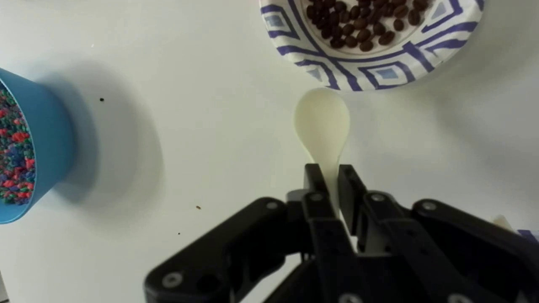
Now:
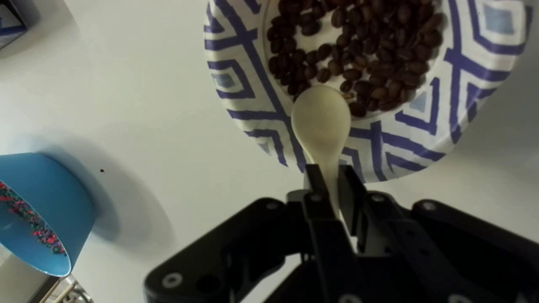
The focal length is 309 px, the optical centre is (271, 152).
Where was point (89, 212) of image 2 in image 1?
[68, 151]
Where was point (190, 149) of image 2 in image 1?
[212, 61]
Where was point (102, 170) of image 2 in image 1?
[101, 99]
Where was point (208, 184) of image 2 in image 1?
[222, 103]
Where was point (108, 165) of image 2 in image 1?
[113, 91]
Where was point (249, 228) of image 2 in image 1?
on the gripper
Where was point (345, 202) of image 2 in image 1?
on the gripper
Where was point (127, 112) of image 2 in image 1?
[156, 23]
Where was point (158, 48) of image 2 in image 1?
out of view
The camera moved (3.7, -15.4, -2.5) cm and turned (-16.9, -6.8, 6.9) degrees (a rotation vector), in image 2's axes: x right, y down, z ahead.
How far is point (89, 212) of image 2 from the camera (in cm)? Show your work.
In image 1: (68, 151)
Lens distortion: small
With the camera's turn undone = (68, 151) rotated by (16.9, 6.8, -6.9) degrees = (107, 83)
Disparity in y = 83 - 212 = -129 px
Pixels from centre = 83 - 152 = -69 px
Depth = (focal length × move down - pixels from centre × move ahead) / disparity = (309 × (-15.4) - (-69) × (-2.5)) / (-129) = (-4758.6 - 172.5) / (-129) = -4931.1 / (-129) = 38.2 cm
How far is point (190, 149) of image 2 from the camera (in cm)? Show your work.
In image 1: (212, 61)
Lens distortion: small
With the camera's turn undone = (212, 61) rotated by (16.9, 6.8, -6.9) degrees = (226, -41)
Disparity in y = -41 - 149 = -190 px
Pixels from centre = -41 - 152 = -193 px
Depth = (focal length × move down - pixels from centre × move ahead) / disparity = (309 × (-15.4) - (-193) × (-2.5)) / (-190) = (-4758.6 - 482.5) / (-190) = -5241.1 / (-190) = 27.6 cm
